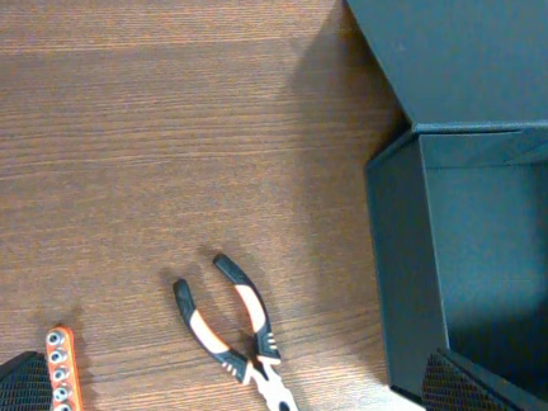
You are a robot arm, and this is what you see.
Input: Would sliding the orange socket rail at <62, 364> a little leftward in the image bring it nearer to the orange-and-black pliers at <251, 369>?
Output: No
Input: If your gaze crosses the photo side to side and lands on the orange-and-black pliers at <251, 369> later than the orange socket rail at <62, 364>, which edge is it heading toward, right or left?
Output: Right
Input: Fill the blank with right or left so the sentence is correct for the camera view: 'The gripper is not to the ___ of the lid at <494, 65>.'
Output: Right
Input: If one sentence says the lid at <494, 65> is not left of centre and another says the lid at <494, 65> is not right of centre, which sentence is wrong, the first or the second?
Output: The second
